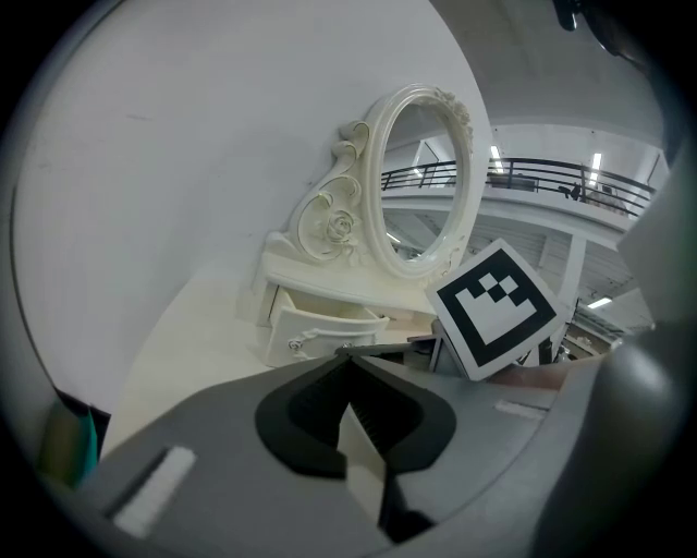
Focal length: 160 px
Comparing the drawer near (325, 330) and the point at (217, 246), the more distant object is the point at (217, 246).
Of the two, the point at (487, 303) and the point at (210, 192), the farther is the point at (210, 192).
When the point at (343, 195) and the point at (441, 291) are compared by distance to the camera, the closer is the point at (441, 291).
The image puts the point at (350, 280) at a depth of 40.4 centimeters.
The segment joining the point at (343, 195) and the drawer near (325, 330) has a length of 27.3 centimeters.
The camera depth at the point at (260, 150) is 24.2 centimeters.
